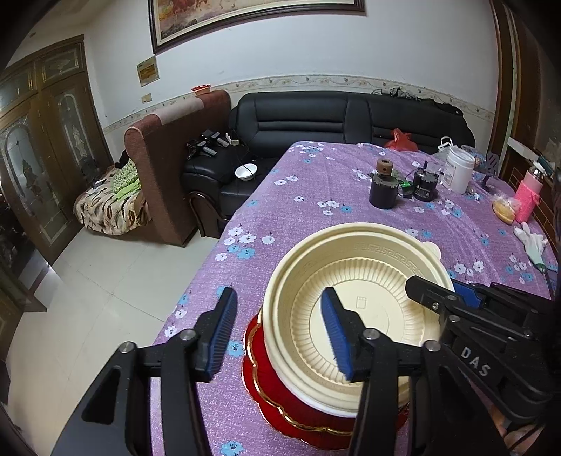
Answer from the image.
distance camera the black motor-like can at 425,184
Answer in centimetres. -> 39.1 centimetres.
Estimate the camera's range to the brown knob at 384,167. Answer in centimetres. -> 36.4 centimetres.
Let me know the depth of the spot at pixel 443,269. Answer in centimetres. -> 13.0 centimetres.
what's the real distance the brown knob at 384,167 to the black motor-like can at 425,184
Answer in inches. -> 5.1 inches.
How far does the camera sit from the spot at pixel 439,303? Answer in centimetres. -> 10.3 centimetres.
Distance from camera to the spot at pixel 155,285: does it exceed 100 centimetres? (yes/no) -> Yes.
